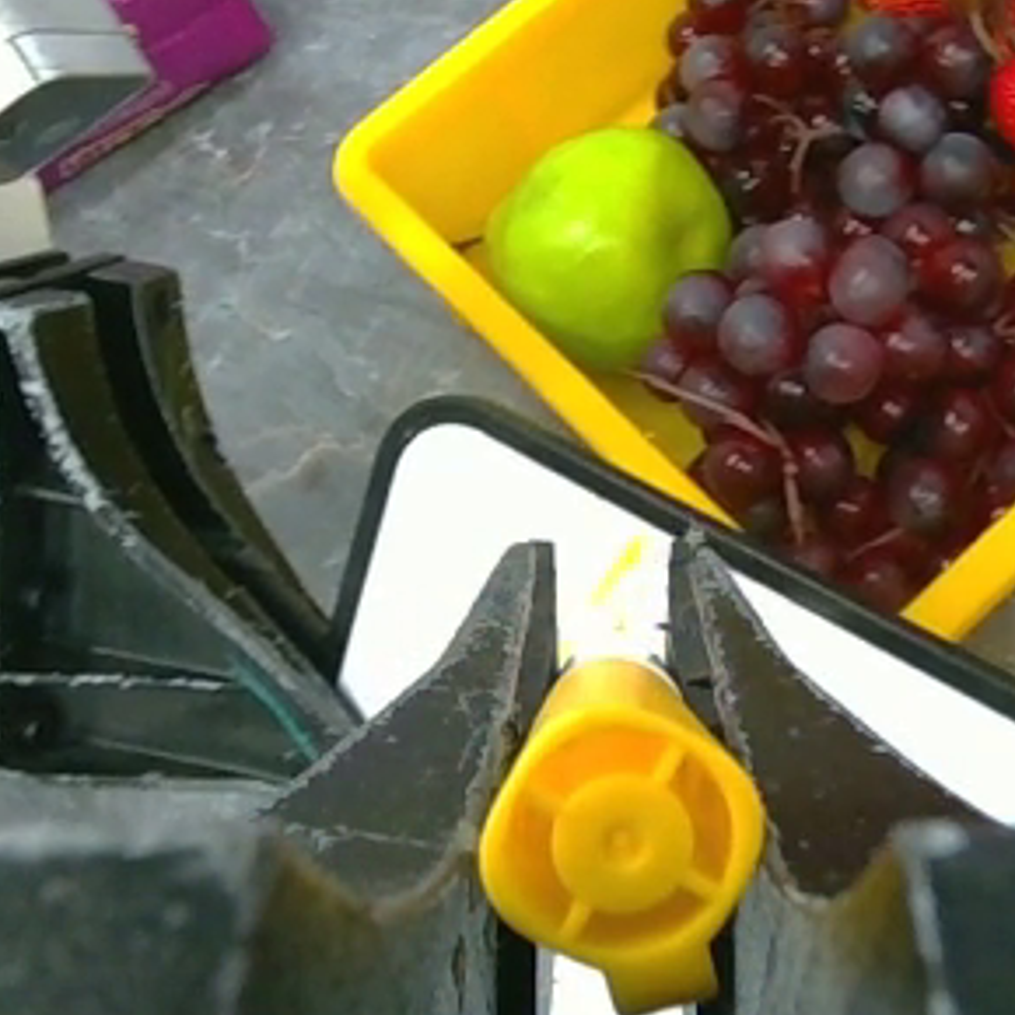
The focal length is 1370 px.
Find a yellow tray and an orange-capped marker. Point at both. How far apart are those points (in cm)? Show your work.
Yellow tray: at (565, 57), depth ≈ 45.7 cm
Orange-capped marker: at (621, 845), depth ≈ 7.6 cm
Difference across the image ≈ 14.6 cm
Depth difference = 45.7 − 7.6 = 38.1 cm
Total distance = √(difference across the image² + depth difference²) = √(14.6² + 38.1²) = 40.8 cm
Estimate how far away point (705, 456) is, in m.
0.366
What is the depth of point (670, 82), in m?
0.448
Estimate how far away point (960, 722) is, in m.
0.224
